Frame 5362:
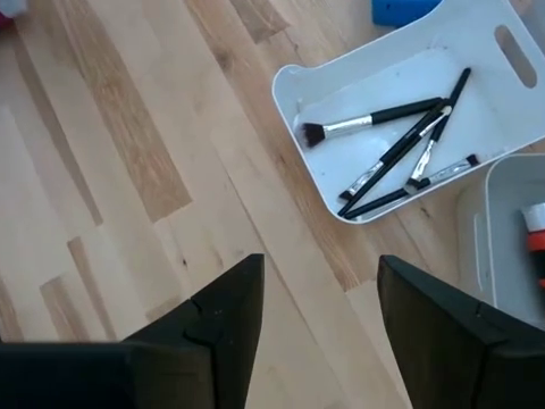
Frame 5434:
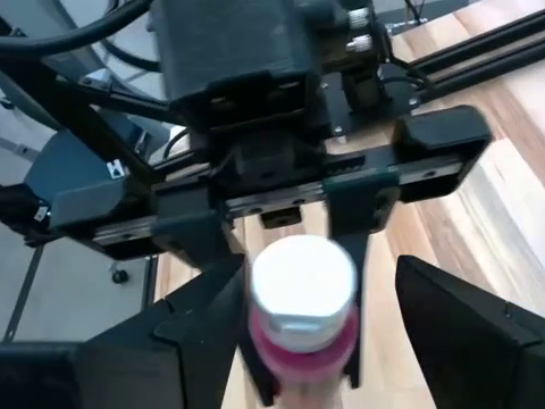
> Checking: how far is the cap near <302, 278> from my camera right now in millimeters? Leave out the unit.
95
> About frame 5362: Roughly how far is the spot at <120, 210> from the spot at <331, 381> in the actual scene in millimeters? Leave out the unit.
262
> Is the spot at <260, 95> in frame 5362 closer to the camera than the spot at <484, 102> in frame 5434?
yes
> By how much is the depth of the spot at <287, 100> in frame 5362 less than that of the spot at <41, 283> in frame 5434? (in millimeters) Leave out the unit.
1722
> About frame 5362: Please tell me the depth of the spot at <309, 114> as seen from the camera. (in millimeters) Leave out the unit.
361
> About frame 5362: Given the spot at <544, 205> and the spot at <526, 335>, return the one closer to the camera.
spot at <526, 335>
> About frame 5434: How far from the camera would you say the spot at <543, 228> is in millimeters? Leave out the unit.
361
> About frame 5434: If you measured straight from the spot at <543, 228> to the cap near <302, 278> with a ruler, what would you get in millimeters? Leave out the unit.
378
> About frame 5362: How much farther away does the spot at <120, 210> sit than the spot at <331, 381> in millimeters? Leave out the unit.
50
